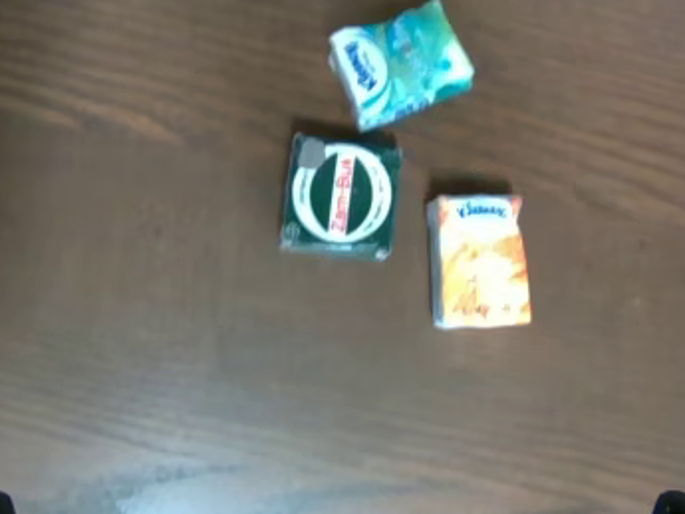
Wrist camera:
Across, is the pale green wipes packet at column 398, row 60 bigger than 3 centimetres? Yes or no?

Yes

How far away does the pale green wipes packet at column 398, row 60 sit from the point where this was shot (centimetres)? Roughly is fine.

The camera is 36 centimetres from the pale green wipes packet at column 398, row 60.

